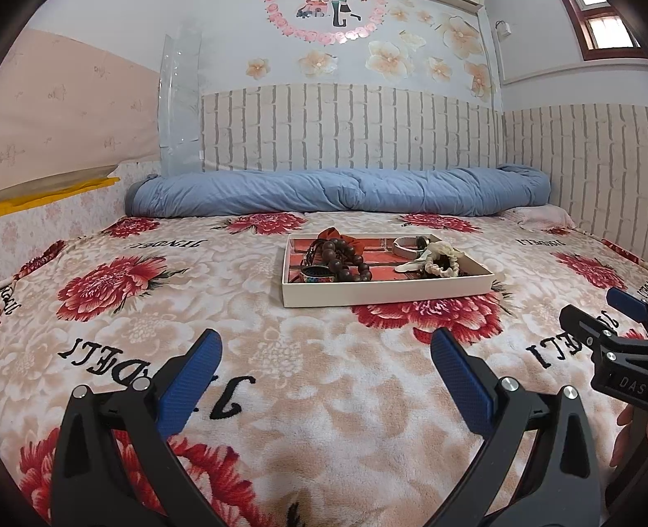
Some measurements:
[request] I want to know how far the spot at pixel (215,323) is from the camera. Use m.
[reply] 0.292 meters.
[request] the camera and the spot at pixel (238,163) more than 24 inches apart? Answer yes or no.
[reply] Yes.
